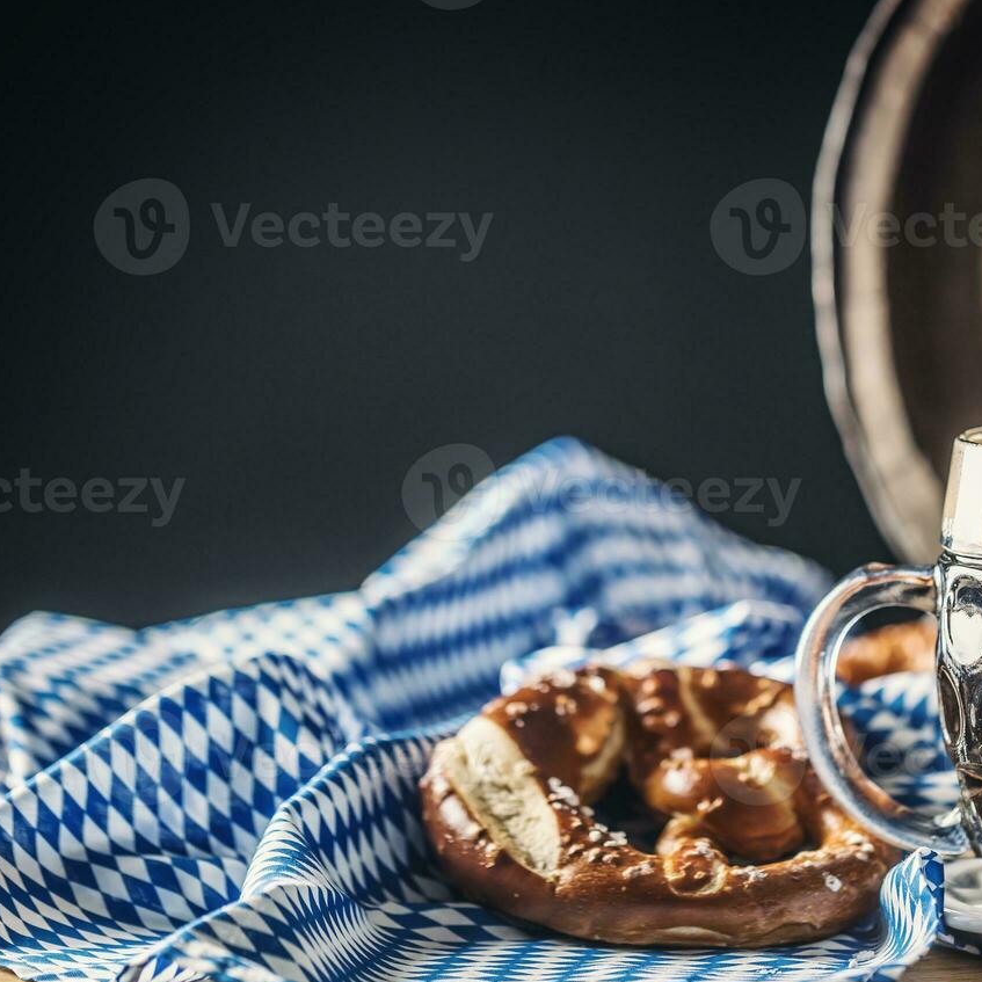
Query: The mug handle: how wide, in millimeters? Format: JSON
Result: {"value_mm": 47}
Query: Length of the salted pretzel at column 683, row 780, in millimeters? Format: JSON
Result: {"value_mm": 136}
